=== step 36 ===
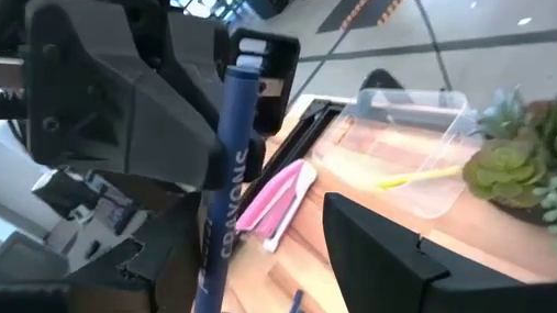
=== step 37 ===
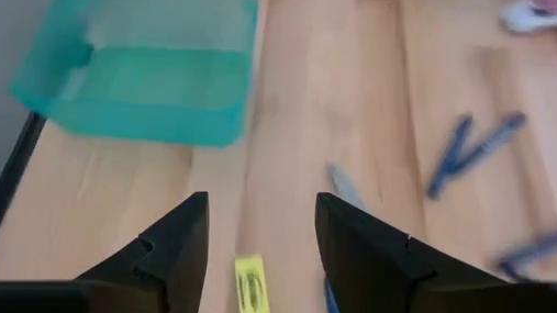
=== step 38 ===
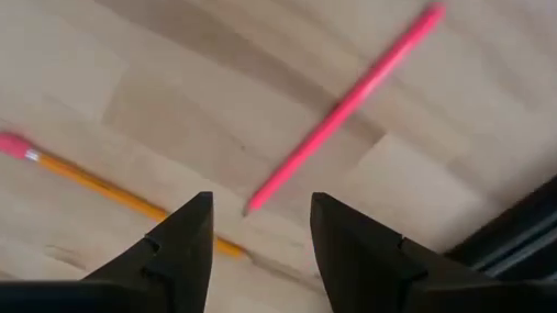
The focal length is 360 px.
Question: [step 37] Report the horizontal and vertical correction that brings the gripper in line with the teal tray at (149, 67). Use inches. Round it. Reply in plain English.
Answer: Move the gripper 4 inches to the left and 0 inches up.

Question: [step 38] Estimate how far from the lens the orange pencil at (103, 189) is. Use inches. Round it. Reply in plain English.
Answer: Roughly 9 inches.

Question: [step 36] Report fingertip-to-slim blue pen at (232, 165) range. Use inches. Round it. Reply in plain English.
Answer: Distance is 1 inch.

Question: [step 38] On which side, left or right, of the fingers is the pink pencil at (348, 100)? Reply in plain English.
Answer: Looks like right.

